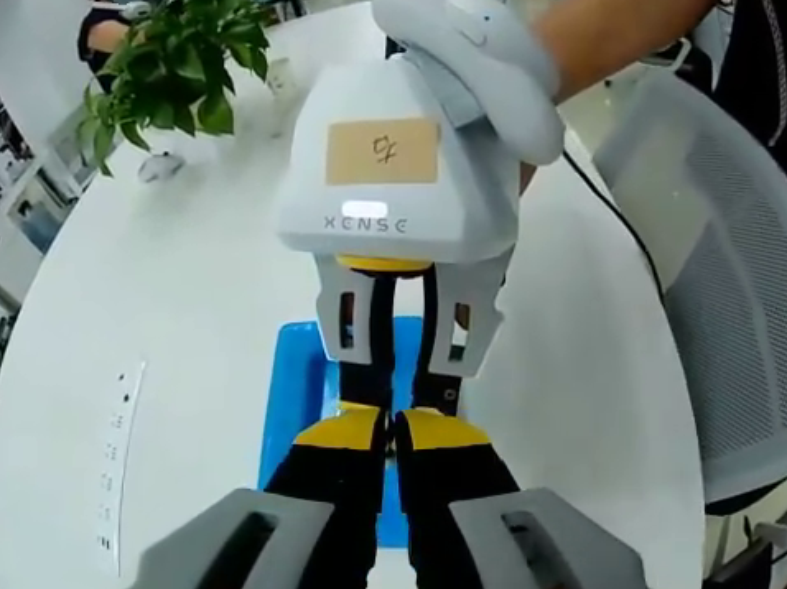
(1) How much length does the tan sticker located at (369, 152) have, in mm? A rough figure will do. Number only.
Solution: 25
(2) how far away is the blue container located at (303, 390) from the camera in this shot
(Unit: mm) A rough figure will do. Number only.
Solution: 278
